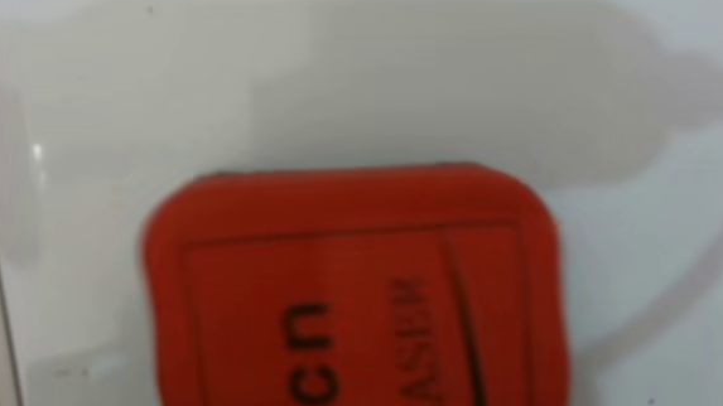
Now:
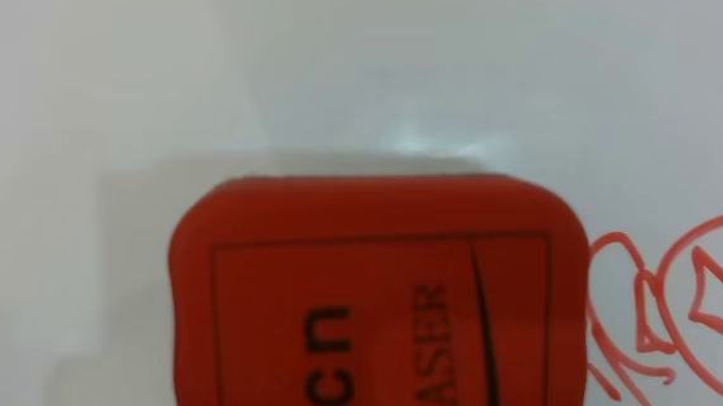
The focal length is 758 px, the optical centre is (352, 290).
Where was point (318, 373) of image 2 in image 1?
moved
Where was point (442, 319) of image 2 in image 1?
moved
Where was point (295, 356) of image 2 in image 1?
moved
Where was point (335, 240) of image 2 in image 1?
moved
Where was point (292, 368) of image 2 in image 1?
moved
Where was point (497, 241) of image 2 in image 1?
moved
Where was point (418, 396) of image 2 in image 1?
moved
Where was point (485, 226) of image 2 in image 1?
moved
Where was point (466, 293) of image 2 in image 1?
moved
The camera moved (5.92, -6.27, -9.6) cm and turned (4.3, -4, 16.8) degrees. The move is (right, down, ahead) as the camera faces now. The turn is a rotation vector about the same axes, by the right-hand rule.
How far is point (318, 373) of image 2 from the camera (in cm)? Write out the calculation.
Same point in image 1: it moved, so can't triangulate
Estimated depth ≈ 9.9 cm
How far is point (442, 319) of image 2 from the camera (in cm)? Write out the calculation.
Same point in image 1: it moved, so can't triangulate
Estimated depth ≈ 9.9 cm
